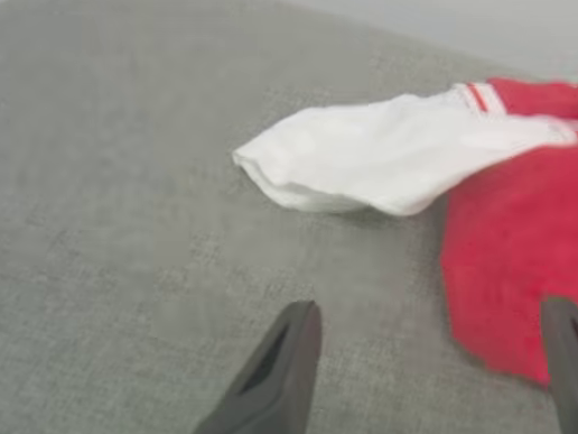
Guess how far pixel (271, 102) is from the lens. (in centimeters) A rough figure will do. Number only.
28
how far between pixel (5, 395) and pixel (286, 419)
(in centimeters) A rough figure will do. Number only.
14
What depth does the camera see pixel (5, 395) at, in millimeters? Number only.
190
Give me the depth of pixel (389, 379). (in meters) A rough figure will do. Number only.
0.18
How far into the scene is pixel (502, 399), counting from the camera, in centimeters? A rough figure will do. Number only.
18
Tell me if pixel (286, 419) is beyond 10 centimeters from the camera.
Nope.
